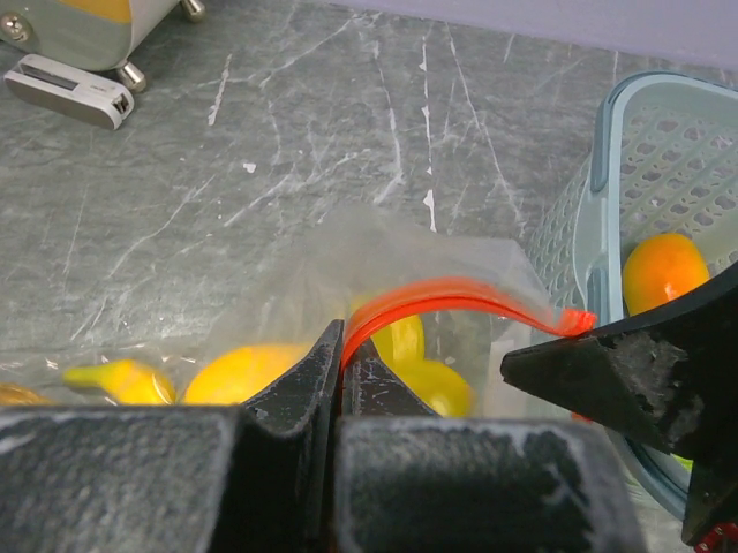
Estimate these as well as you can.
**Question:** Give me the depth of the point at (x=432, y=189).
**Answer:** It's 18in away.

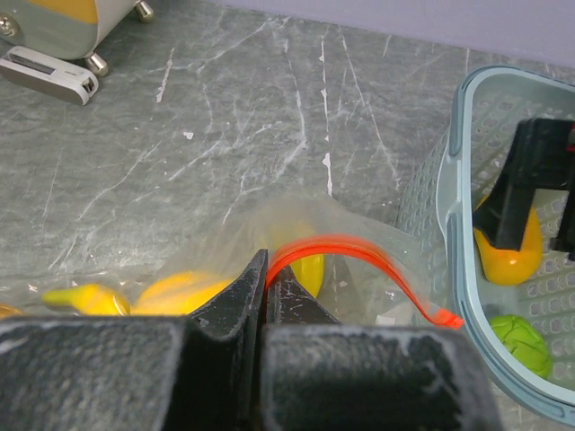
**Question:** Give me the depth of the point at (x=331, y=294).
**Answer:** It's 15in away.

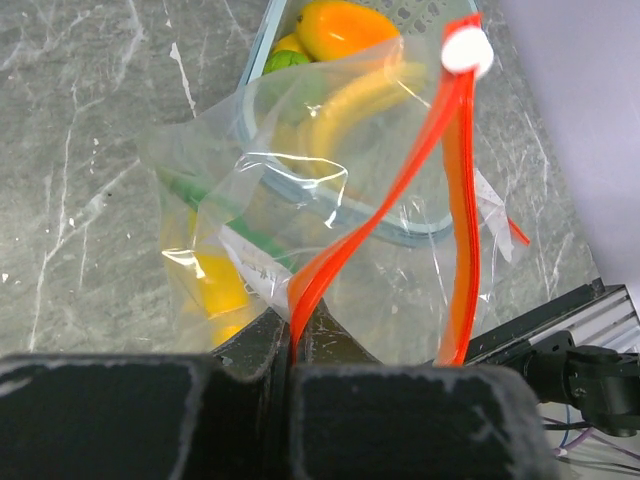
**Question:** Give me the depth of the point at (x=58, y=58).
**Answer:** It's 15in away.

